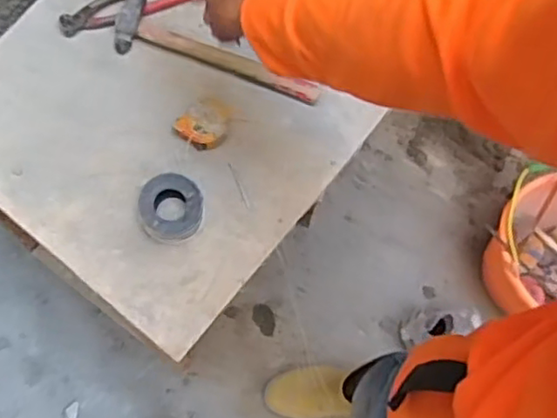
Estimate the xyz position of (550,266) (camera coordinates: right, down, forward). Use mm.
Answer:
(559, 123, 1401)

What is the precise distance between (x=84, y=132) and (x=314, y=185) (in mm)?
333

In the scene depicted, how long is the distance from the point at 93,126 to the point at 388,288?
2.489ft

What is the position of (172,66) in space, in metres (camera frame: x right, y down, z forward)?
(-0.155, -0.203, 0.919)

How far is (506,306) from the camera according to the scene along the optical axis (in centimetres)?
140.4

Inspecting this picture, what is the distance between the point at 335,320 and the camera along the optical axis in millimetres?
1367

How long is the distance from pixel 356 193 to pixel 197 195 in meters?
0.698

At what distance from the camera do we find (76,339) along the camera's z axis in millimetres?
1302

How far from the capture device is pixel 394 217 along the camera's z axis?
1457 millimetres

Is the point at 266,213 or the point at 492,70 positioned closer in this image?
the point at 492,70

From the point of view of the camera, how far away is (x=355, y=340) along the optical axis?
1.355m

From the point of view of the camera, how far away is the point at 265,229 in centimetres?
86.2

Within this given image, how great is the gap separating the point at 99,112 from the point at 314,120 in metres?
0.307

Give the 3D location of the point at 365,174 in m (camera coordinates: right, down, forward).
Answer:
(0.191, -0.074, 1.479)

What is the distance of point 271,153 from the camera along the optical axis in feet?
2.947

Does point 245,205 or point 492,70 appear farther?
point 245,205

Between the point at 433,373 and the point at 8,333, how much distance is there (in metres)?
1.083

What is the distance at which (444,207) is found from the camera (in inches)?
57.91

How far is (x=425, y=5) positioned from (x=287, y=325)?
0.981 meters

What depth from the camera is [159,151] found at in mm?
881
